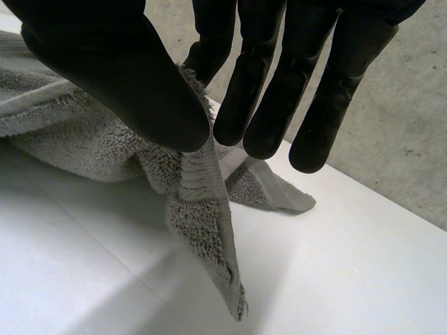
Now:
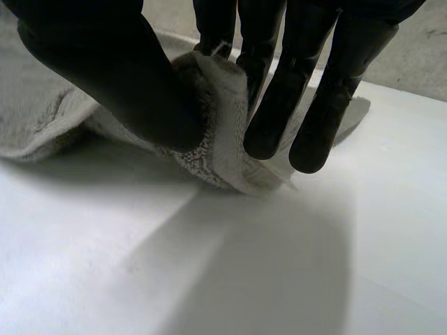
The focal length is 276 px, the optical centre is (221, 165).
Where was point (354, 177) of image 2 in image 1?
[326, 304]
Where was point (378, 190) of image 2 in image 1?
[345, 324]
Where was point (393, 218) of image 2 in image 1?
out of view
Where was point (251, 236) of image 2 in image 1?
out of view
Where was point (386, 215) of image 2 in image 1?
out of view
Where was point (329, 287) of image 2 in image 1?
out of view
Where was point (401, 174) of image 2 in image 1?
[366, 304]
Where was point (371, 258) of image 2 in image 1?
out of view
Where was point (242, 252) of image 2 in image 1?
out of view
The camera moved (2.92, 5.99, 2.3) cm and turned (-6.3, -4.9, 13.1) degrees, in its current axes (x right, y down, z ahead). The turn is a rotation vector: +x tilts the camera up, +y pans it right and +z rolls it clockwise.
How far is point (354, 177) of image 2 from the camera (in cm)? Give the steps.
In image 1: (326, 304)
Lens distortion: small
With the camera's turn undone = (326, 304) rotated by (6.3, 4.9, -13.1) degrees = (374, 243)
Disparity in y = 243 − 177 = 66 px
Pixels from centre = 243 − 165 = 78 px
Depth = (focal length × move down − pixels from centre × move ahead) / disparity = (276 × 5.99 − 78 × 2.3) / 66 = (1653.24 − 179.4) / 66 = 1473.84 / 66 = 22.3 cm
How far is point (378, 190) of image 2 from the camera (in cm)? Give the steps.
In image 1: (345, 324)
Lens distortion: small
With the camera's turn undone = (345, 324) rotated by (6.3, 4.9, -13.1) degrees = (397, 258)
Disparity in y = 258 − 190 = 68 px
Pixels from centre = 258 − 165 = 93 px
Depth = (focal length × move down − pixels from centre × move ahead) / disparity = (276 × 5.99 − 93 × 2.3) / 68 = (1653.24 − 213.9) / 68 = 1439.34 / 68 = 21.2 cm
